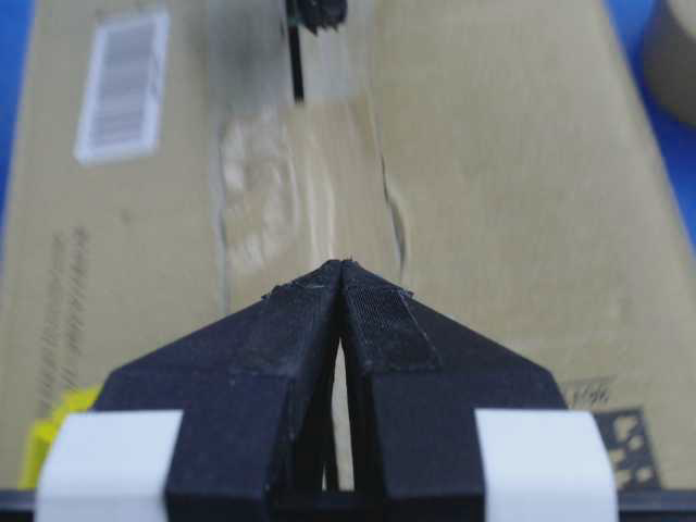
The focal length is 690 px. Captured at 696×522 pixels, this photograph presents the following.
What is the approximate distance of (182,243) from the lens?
0.210 metres

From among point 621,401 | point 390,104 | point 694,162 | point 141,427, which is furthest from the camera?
point 694,162

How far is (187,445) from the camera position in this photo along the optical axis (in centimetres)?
6.4

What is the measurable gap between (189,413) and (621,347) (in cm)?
13.7

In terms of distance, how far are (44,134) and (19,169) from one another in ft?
0.052

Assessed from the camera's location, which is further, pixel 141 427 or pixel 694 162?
pixel 694 162

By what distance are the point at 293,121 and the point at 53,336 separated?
9.9cm

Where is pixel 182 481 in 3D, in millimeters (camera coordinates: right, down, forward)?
(-13, 20, 61)

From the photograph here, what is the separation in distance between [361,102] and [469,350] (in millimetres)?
151

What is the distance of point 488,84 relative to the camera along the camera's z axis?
0.216 meters

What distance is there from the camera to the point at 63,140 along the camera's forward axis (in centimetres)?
24.0

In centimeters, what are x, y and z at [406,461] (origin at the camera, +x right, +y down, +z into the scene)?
(0.6, 1.9, 6.3)

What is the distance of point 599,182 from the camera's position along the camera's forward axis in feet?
0.646

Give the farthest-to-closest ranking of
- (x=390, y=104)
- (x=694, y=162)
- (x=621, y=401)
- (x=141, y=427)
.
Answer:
1. (x=694, y=162)
2. (x=390, y=104)
3. (x=621, y=401)
4. (x=141, y=427)

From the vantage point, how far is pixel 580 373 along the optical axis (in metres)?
0.172

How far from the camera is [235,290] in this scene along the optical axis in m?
0.199

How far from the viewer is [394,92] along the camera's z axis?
0.220 meters

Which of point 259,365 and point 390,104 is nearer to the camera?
point 259,365

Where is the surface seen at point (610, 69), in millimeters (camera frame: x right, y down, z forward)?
(86, -59, 216)

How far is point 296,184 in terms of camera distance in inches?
8.34

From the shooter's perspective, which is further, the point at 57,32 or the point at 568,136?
the point at 57,32

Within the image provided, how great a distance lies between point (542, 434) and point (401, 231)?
0.135 m
